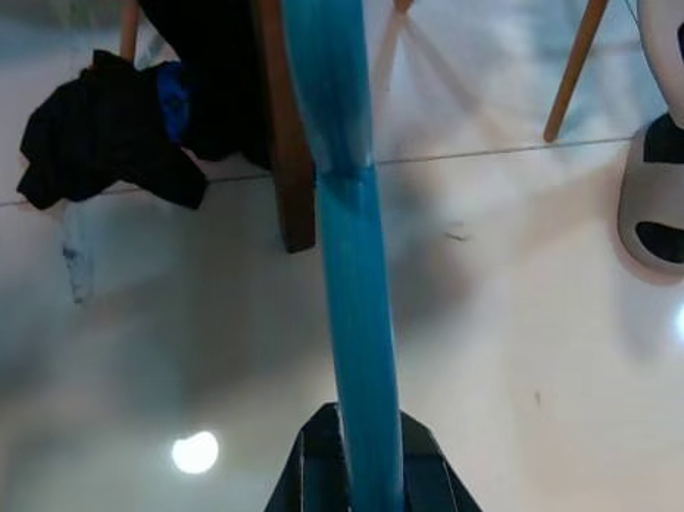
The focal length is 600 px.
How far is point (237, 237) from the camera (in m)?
0.89
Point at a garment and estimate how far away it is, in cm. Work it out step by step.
Pixel: (97, 136)
Endpoints: (112, 55), (112, 183)
Apparent size = 183 - 55 = 128 px
Actual size ~ 21.0 cm
Depth = focal length * actual size / apparent size = 600 * 21.0 / 128 = 98.4 cm
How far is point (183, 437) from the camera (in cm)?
78.3
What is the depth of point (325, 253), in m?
0.07
